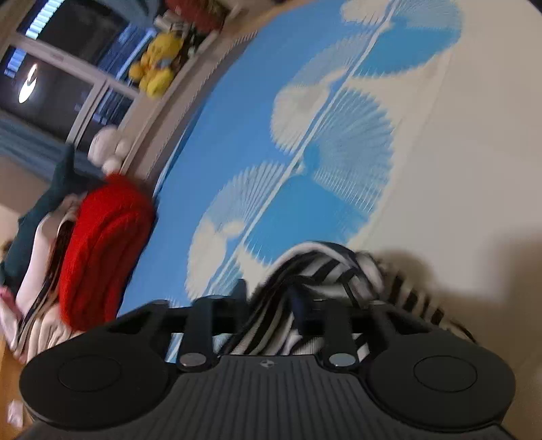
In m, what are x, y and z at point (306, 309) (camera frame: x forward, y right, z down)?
(0.091, 0.014, 0.031)

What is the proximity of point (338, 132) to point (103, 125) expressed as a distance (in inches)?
78.96

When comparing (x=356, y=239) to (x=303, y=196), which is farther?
(x=303, y=196)

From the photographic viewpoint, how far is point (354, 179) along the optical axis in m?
0.25

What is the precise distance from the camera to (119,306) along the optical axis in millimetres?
783

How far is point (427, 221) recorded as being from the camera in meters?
0.18

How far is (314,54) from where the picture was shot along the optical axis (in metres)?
0.41

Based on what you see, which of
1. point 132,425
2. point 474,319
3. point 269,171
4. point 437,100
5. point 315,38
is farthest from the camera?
point 315,38

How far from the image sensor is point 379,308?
0.08 m

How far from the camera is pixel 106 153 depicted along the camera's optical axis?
102.7cm

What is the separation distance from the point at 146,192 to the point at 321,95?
84.4 centimetres

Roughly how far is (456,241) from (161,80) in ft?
4.12

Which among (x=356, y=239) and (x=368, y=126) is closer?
(x=356, y=239)

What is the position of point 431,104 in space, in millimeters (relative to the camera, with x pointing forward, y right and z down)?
(203, 173, -130)

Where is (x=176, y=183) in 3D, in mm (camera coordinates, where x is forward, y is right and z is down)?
(714, -272, -130)

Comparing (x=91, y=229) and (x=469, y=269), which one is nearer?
(x=469, y=269)

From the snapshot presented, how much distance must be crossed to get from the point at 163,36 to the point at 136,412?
141.5 centimetres

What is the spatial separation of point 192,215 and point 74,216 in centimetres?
55.3

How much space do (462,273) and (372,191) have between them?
0.12 meters

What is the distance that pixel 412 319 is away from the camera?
7.2 cm

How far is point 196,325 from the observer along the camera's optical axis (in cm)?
7.4

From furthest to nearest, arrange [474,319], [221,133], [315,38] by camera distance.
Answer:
[221,133] → [315,38] → [474,319]

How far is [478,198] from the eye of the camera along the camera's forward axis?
14.9 cm
